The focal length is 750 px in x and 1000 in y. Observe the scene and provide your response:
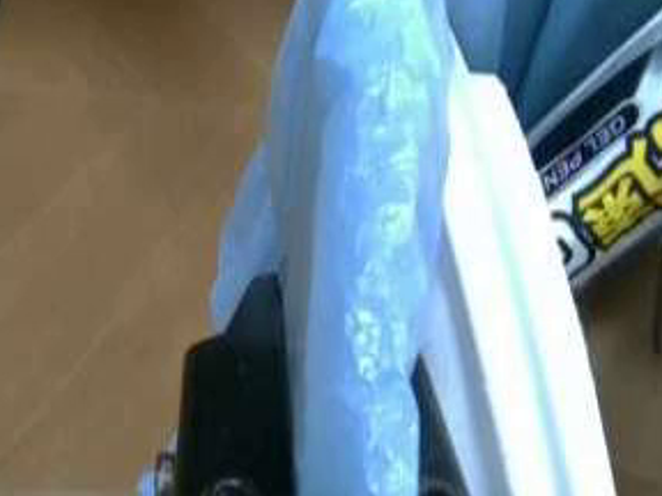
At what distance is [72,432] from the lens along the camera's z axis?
769 mm

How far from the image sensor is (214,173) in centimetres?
93.9

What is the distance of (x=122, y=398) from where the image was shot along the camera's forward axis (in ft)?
2.630

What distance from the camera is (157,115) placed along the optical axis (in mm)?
941

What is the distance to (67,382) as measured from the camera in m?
0.786

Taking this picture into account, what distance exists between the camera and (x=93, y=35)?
0.951 meters
